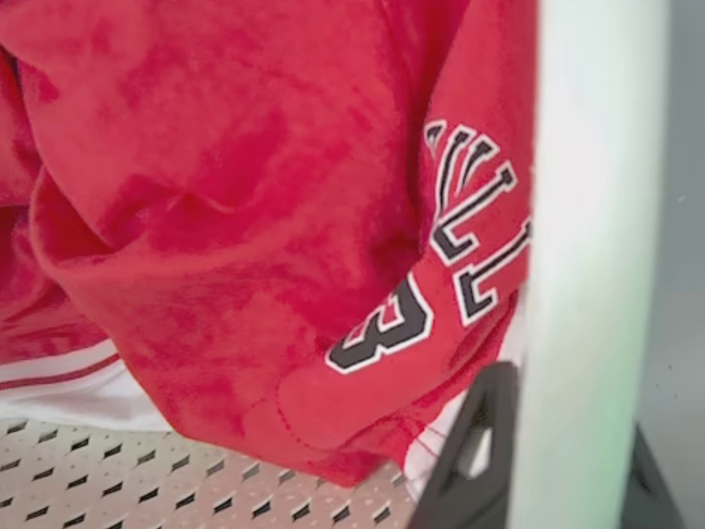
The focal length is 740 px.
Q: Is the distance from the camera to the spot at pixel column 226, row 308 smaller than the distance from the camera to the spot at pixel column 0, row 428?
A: yes
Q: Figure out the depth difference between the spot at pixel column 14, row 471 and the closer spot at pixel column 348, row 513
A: 3.9cm
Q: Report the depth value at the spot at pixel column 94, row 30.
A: 23.0cm
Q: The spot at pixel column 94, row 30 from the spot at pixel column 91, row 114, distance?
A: 2.2cm
